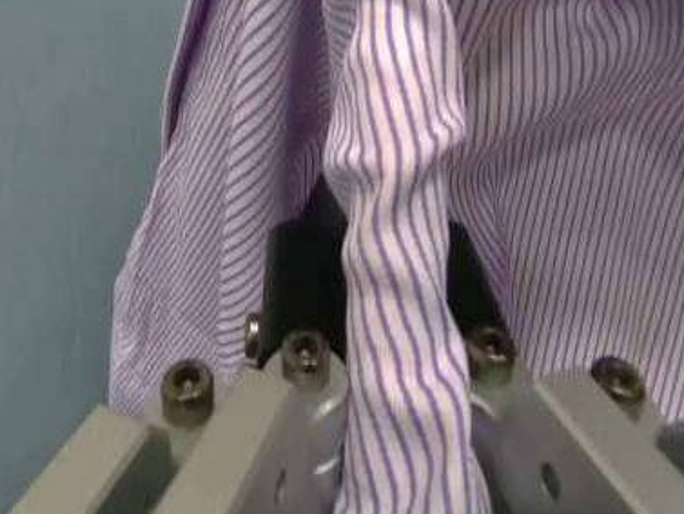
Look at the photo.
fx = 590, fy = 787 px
Query: What's the camera's distance to the shirt at 396,195? (Unit: cm) Tell me briefly.
Result: The depth of the shirt at 396,195 is 9.7 centimeters.
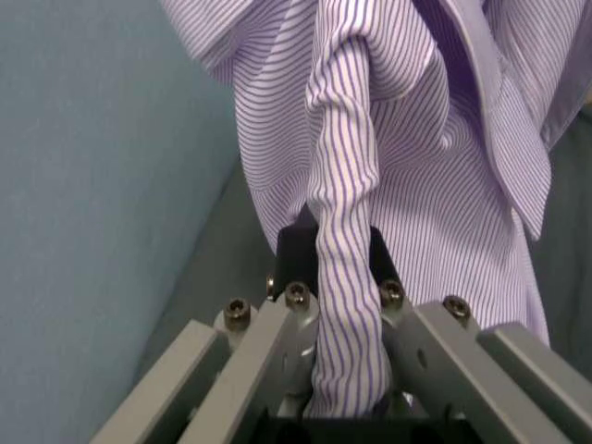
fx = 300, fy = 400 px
Query: What's the camera's distance to the surface at 17,374? (Unit: cm) Tell me briefly.
Result: The depth of the surface at 17,374 is 31.2 centimeters.
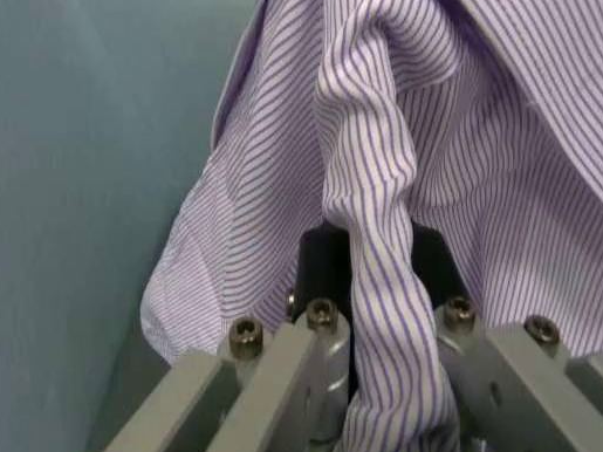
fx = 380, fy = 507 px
Query: What's the camera's distance to the surface at 46,80? (Unit: cm) Tell me briefly.
Result: The depth of the surface at 46,80 is 48.9 centimeters.
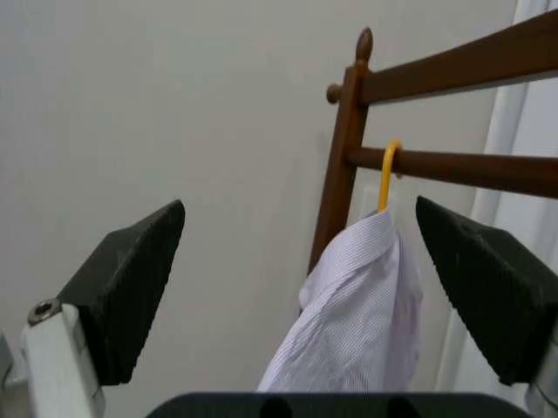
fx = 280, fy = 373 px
Query: What's the camera's distance to the surface at 267,282? (Unit: cm) Tell me briefly.
Result: The depth of the surface at 267,282 is 56.1 centimeters.
